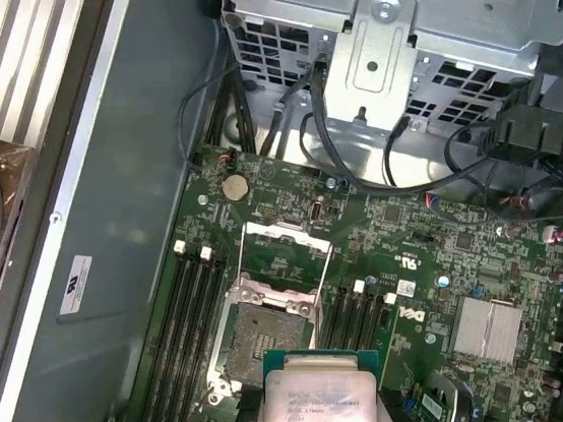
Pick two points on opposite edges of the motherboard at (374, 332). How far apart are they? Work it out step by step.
Actual span ≈ 30.6 cm
Edge pixels: (159, 288), (552, 369)
Span in the image = √((552 − 159)² + (369 − 288)²) = 401 px
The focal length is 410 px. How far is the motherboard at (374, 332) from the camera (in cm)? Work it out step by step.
Depth = focal length × actual span ÷ span in the image = 410 × 30.6 ÷ 401 = 31.3 cm
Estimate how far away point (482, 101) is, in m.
0.280
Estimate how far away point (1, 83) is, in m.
0.357
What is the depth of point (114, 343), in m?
0.266
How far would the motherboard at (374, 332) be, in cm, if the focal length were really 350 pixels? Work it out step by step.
Depth = focal length × actual span ÷ span in the image = 350 × 30.6 ÷ 401 = 26.7 cm
